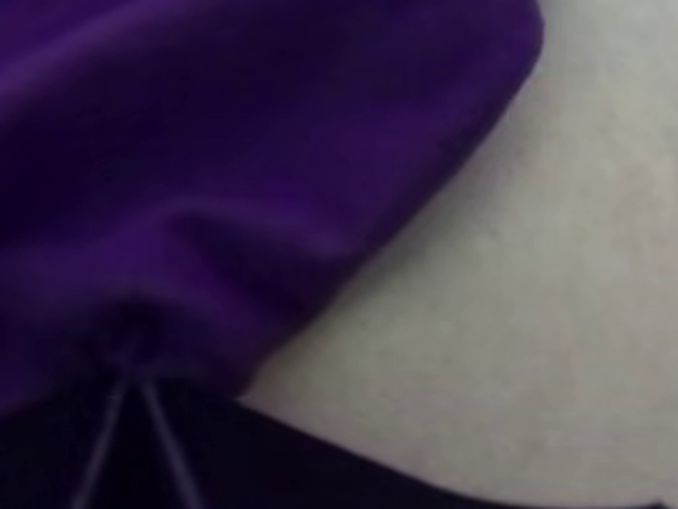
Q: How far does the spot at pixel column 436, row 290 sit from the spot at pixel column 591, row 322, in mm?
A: 26
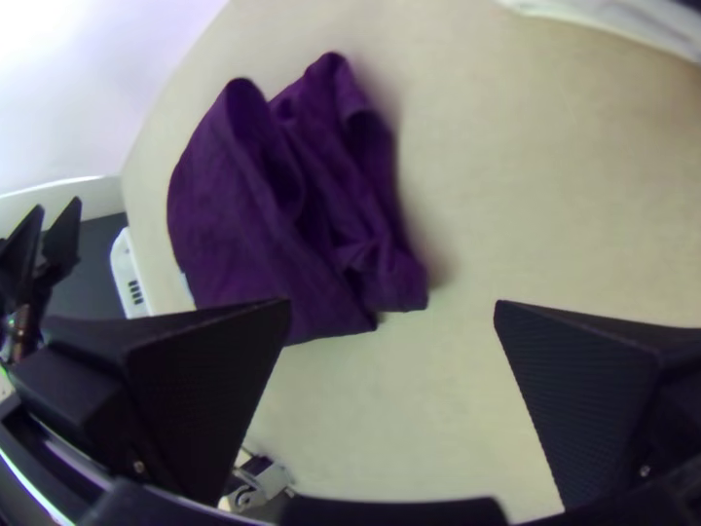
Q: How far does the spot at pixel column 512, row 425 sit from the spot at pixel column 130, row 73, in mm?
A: 811
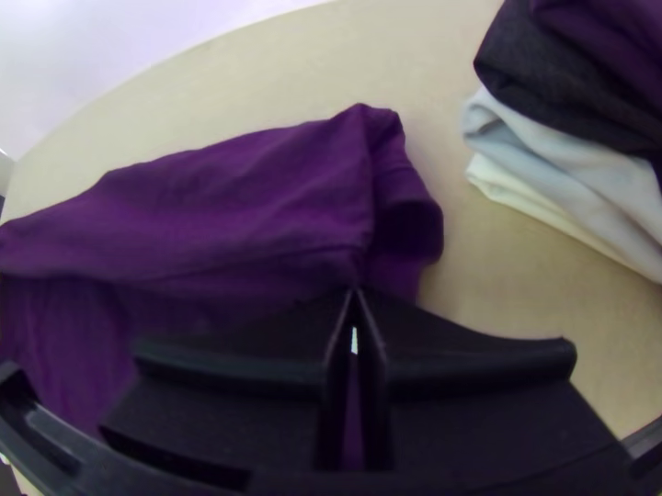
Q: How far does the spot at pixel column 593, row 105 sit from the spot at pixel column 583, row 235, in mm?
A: 78
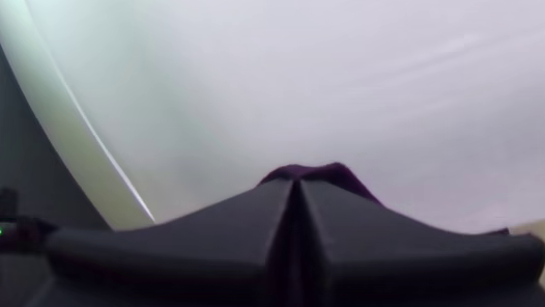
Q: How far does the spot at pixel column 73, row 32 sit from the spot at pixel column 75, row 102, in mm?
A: 285
